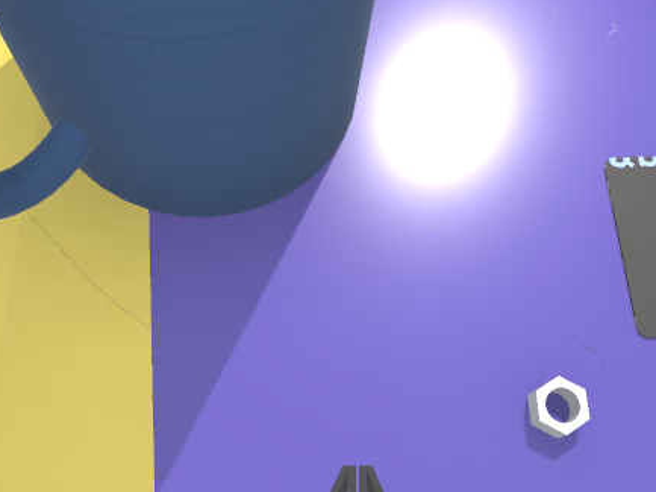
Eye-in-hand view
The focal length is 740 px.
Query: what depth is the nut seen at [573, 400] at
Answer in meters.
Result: 0.185 meters or so.
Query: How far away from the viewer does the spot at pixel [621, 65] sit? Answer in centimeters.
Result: Estimated at 22.8 centimeters.
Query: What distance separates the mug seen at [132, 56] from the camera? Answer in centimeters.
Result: Its depth is about 13.5 centimeters.
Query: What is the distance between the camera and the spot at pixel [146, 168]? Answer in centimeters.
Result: Roughly 17.6 centimeters from the viewpoint.
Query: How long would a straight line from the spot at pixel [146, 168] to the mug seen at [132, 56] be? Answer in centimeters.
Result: Straight line: 4.5 centimeters.
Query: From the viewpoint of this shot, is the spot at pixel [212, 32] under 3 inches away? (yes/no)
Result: no
